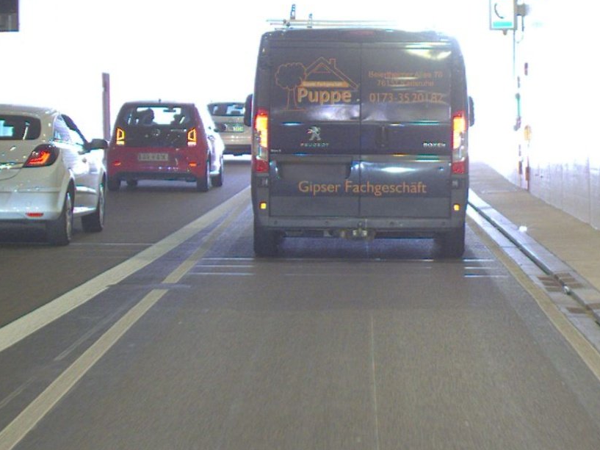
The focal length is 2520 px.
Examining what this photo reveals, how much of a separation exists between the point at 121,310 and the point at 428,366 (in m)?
4.05

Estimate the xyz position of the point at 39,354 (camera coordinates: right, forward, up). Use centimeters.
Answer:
(-158, 1530, -78)

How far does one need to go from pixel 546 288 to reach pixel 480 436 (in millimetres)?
8388

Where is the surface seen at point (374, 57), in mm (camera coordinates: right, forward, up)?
(675, 22683, 1500)

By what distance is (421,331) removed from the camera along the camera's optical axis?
657 inches

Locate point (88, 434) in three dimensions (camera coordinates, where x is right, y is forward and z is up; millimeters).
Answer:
(-991, 11839, -972)

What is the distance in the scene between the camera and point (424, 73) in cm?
2268

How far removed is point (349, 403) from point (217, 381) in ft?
3.62

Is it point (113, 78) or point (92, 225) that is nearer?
point (92, 225)

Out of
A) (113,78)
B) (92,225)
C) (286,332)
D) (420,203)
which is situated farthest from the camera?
(113,78)

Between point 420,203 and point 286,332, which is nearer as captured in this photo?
point 286,332

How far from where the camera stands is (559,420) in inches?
487

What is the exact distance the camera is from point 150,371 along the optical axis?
14414 millimetres

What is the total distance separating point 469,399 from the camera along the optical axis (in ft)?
42.7

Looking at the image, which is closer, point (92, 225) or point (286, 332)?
point (286, 332)

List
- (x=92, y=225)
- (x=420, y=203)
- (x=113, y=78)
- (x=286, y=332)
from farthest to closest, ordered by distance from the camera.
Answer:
(x=113, y=78) > (x=92, y=225) > (x=420, y=203) > (x=286, y=332)

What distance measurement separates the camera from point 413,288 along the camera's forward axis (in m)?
20.1

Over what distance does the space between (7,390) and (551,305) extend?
6185 millimetres

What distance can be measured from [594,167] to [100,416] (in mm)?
19344

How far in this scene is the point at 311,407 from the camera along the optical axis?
1276cm

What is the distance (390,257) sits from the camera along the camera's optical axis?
78.3 feet

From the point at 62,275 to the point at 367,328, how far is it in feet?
16.8

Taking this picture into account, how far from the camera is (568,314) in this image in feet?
59.0
